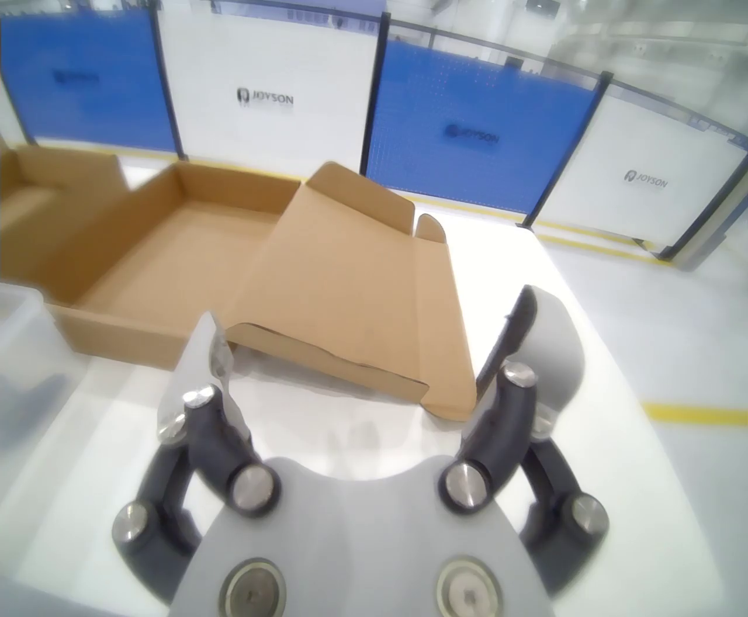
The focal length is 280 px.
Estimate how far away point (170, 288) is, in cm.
34.5
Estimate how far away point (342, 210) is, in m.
0.45
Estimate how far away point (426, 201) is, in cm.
239.9
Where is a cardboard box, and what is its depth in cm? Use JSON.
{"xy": [318, 275], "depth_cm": 33.3}
